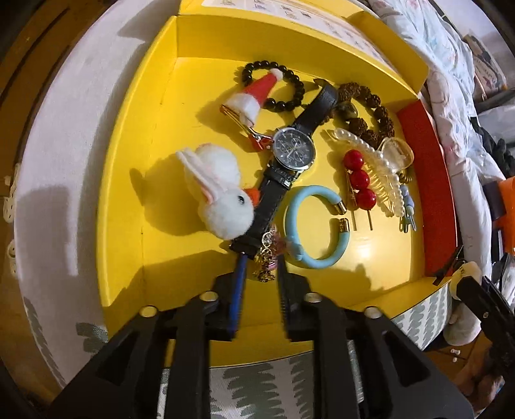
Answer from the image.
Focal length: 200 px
the small Santa hat depth value	128mm.
the white bunny real width	26mm.
deeper object, the wristwatch vs the white bunny	The wristwatch.
